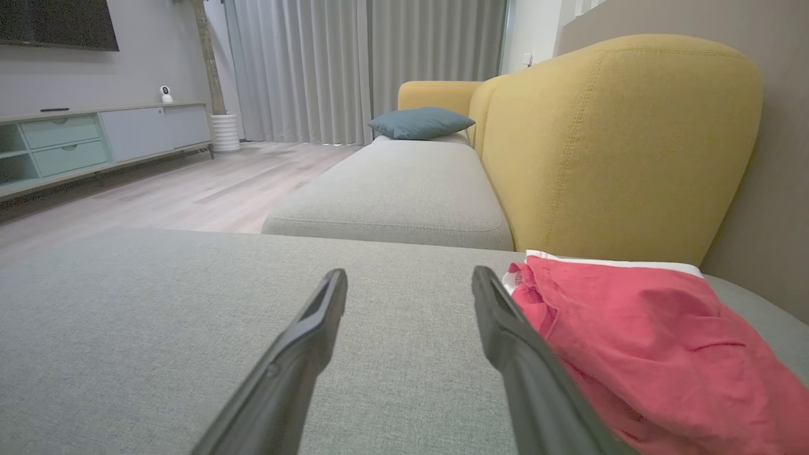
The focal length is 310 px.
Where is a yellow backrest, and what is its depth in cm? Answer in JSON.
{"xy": [622, 124], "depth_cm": 45.7}
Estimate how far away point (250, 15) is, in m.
3.345
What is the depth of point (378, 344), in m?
0.268
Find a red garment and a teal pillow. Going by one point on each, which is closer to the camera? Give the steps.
Red garment: pixel (692, 390), depth ~ 15.9 cm
Teal pillow: pixel (422, 124), depth ~ 166.1 cm
Depths: 15.9 < 166.1
Closer to the camera: red garment
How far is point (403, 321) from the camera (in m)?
0.293
